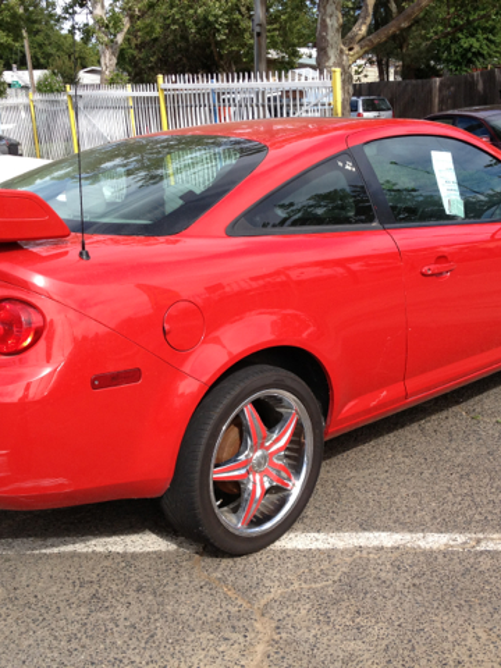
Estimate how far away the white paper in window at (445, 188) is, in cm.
410.5
